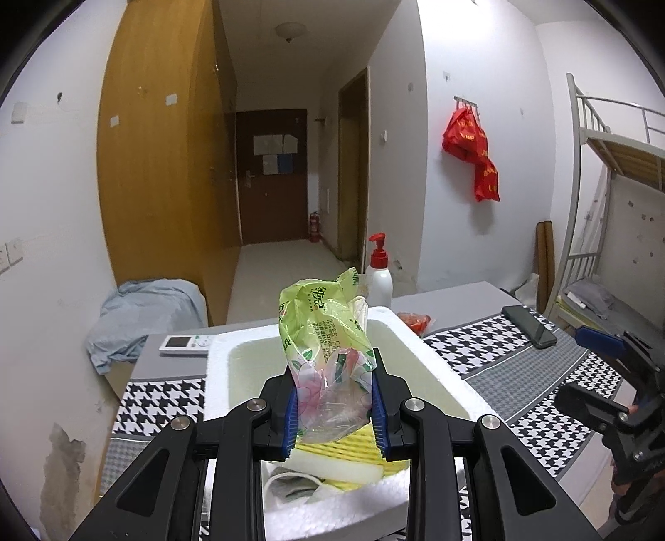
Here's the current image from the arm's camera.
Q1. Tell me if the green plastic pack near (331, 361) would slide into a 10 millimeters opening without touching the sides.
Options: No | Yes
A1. No

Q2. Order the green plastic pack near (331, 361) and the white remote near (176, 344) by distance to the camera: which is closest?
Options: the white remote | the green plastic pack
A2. the green plastic pack

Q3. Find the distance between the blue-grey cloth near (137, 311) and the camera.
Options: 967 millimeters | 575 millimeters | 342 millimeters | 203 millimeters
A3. 967 millimeters

